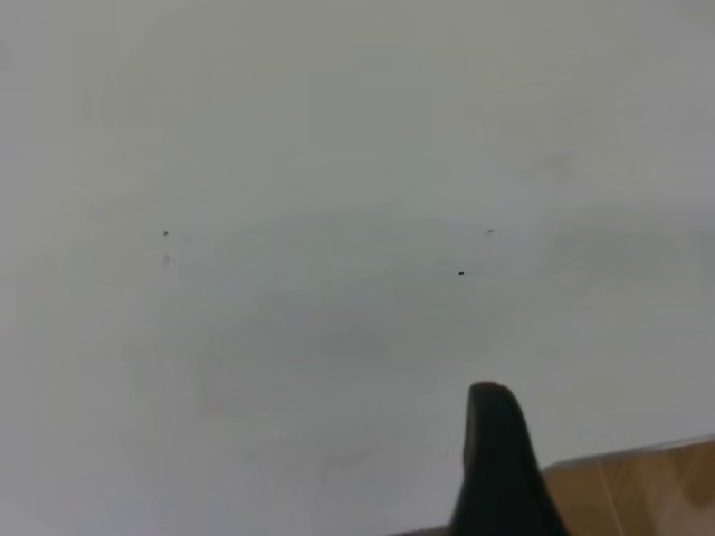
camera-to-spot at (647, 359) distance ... 43.9 centimetres
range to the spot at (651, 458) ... 41.0 centimetres
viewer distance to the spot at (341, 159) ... 51.6 centimetres
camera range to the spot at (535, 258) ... 47.2 centimetres
